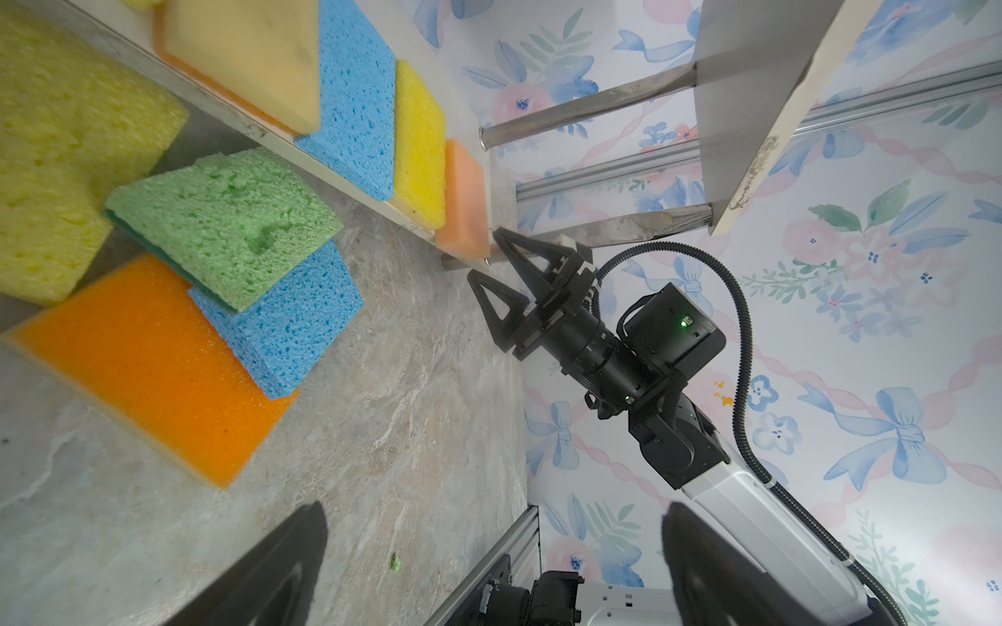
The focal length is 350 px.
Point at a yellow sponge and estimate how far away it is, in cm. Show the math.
Pixel: (419, 168)
Edges: (417, 223), (418, 75)
Span in pixels = sqrt((418 - 417)^2 + (223 - 75)^2) = 148 px
Actual span: about 12.4 cm
Distance = focal length * actual span / span in pixels = 350 * 12.4 / 148 = 29.3 cm
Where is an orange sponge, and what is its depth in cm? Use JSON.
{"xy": [127, 340], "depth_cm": 16.9}
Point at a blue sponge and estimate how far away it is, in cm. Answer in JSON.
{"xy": [279, 335], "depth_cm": 22.6}
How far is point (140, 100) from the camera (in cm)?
18.4
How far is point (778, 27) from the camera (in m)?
0.197
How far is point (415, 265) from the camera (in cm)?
43.4
